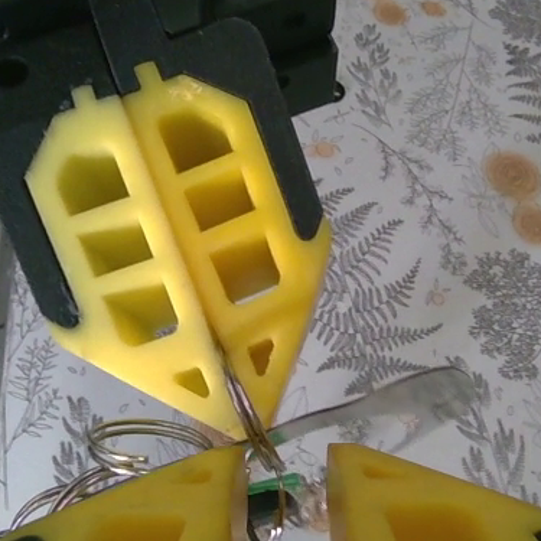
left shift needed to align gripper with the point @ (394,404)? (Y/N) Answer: N
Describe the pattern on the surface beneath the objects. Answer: It has grey ferns and leafy sprigs with some orange-tan flowers on a pale background.
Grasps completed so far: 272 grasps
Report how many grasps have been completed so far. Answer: 272 grasps have been completed so far.
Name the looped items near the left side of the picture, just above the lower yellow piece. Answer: Metal rings
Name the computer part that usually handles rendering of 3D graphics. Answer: The graphics card (GPU)
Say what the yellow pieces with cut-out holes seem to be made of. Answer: Plastic or a rubbery material
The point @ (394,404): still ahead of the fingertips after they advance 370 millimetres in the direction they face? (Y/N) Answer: N
